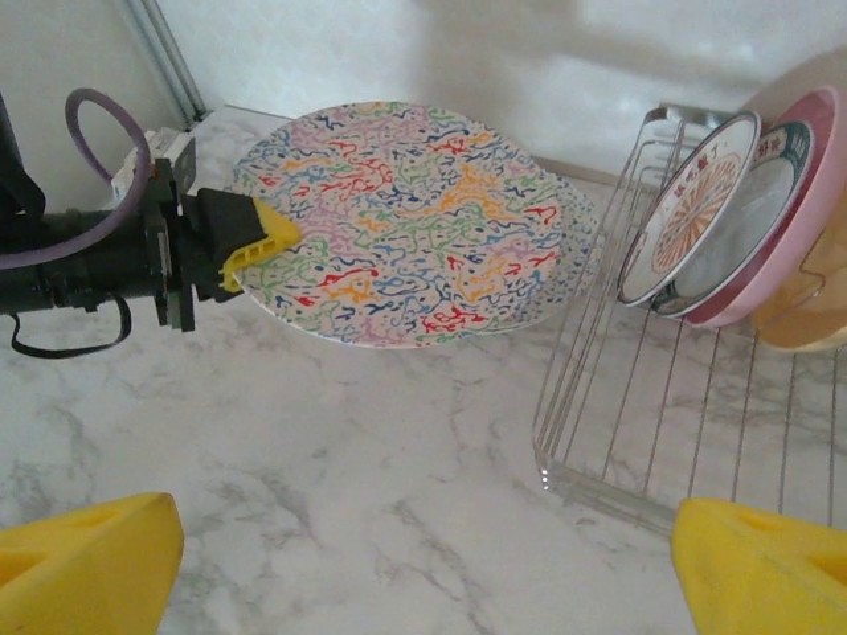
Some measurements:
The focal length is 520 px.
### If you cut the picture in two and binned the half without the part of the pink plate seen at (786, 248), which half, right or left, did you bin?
left

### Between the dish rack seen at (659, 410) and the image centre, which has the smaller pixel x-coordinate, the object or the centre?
the centre

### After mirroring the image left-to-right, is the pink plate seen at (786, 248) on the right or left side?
left

